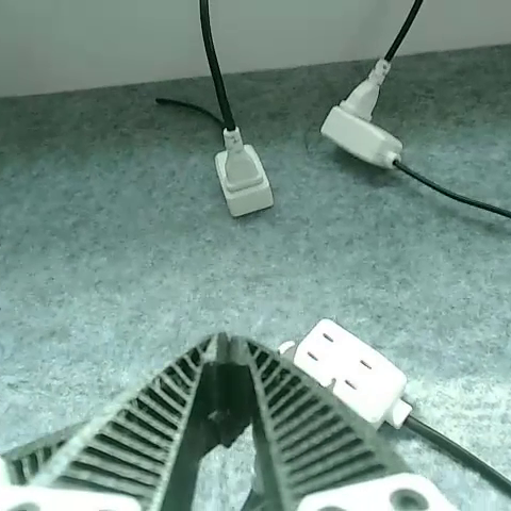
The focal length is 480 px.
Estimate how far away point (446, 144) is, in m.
0.318
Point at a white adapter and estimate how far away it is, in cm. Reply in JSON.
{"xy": [331, 353], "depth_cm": 22.0}
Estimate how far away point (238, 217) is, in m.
0.315
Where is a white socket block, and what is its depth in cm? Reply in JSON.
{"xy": [250, 199], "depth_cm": 30.6}
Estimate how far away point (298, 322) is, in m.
0.258
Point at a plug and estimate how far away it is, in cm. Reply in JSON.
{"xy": [243, 180], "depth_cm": 29.9}
